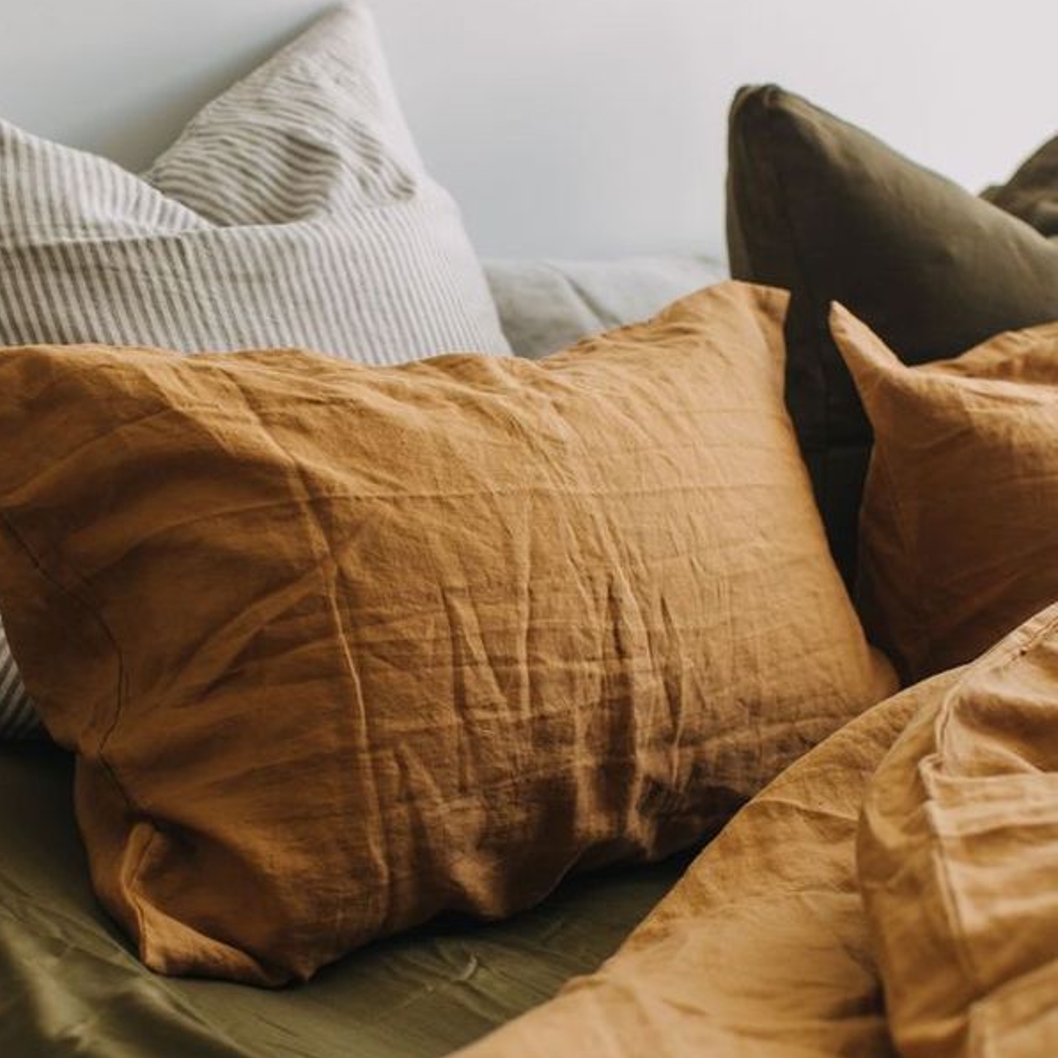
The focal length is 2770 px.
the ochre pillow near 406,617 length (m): 0.62
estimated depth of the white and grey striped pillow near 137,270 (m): 2.34
